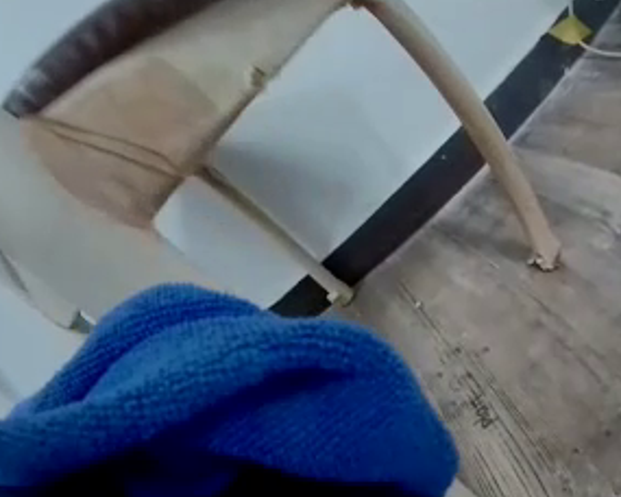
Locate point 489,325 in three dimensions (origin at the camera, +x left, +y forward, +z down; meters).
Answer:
(-0.218, 0.395, 0.086)

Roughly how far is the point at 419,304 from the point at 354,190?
0.21 m

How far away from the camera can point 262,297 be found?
2.012 ft

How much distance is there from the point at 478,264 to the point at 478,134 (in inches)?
8.66

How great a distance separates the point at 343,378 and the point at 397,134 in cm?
54.5

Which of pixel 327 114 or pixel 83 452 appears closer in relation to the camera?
pixel 83 452

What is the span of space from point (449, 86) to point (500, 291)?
0.836 feet

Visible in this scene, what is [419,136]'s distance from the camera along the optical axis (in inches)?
22.05

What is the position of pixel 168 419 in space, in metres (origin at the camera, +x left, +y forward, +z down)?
(0.026, 0.054, 0.033)

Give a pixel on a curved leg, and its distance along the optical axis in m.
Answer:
(486, 131), 0.301 m

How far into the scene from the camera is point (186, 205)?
0.53 metres

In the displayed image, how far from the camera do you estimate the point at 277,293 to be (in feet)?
2.02

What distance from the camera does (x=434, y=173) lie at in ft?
1.91

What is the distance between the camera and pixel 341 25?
1.574 feet

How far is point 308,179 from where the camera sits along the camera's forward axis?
55.2 cm

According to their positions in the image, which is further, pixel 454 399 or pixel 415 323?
pixel 415 323

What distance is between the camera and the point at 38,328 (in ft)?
1.80
